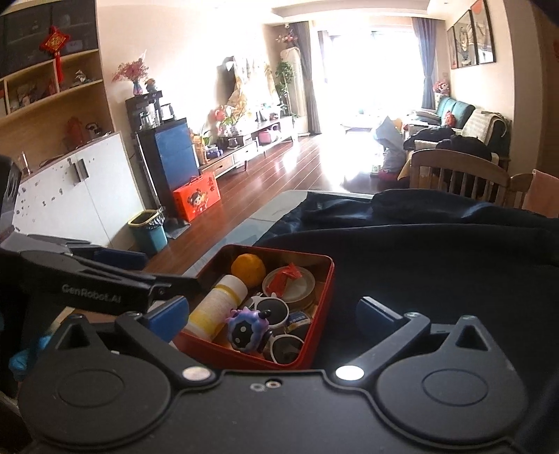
Side to side, the width of the yellow ball is about 5.1 cm.
Between the red wrapper at (279, 283) and the dark blue cloth at (437, 251), the distance is 28.7 cm.
